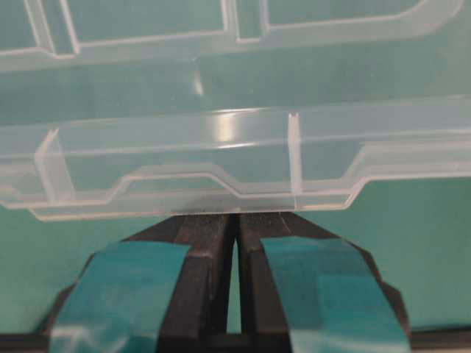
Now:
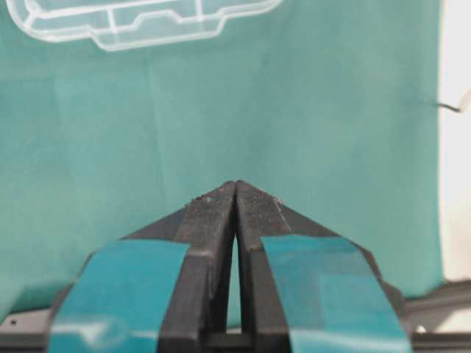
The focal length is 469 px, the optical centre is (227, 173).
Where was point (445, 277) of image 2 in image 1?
out of view
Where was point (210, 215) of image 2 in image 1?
on the gripper
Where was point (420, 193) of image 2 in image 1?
out of view
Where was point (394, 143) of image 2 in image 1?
out of view
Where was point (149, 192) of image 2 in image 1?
hidden
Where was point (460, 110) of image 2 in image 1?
out of view
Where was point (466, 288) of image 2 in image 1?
out of view
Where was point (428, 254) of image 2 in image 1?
out of view
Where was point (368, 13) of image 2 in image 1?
out of view
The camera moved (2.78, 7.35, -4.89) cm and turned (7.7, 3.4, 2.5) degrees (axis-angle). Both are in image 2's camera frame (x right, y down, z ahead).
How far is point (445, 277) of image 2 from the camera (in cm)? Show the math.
In image 1: out of view, so can't triangulate
Depth ≈ 43.7 cm
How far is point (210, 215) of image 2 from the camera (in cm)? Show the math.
In image 1: it moves with the camera, so can't triangulate
Depth ≈ 11.3 cm
